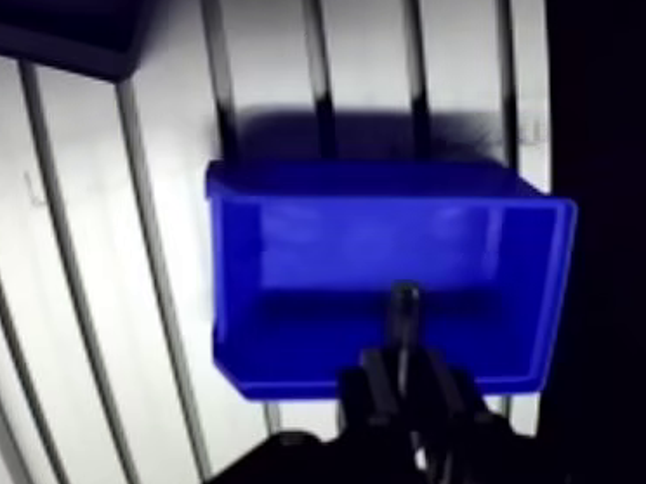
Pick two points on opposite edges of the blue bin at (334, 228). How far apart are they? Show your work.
Physical size ≈ 17.3 cm
Edge pixels: (215, 282), (567, 272)
Apparent size = √((567 − 215)² + (282 − 272)²) = 352 px
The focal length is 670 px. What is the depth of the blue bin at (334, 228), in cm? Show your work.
Depth = focal length × physical size ÷ apparent size = 670 × 17.3 ÷ 352 = 32.9 cm
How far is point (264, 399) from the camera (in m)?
0.319
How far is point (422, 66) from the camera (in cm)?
33.1
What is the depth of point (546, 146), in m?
0.342
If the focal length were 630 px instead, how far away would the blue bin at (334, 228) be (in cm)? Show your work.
Depth = focal length × physical size ÷ apparent size = 630 × 17.3 ÷ 352 = 31.0 cm
